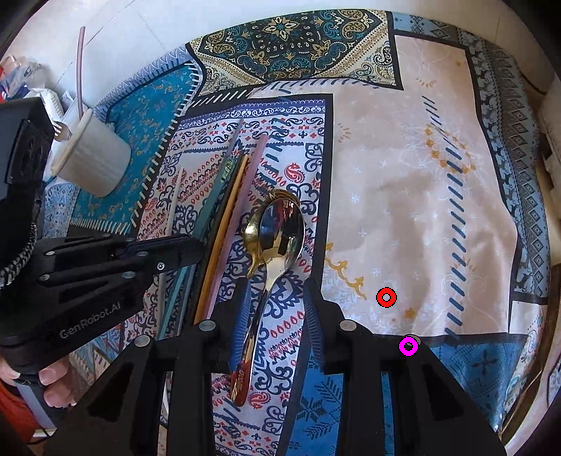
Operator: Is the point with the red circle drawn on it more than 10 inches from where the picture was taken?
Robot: No
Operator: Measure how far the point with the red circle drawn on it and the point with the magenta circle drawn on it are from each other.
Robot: The point with the magenta circle drawn on it lies at a distance from the point with the red circle drawn on it of about 2.2 inches.
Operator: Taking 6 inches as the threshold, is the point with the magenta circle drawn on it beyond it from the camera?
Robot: No
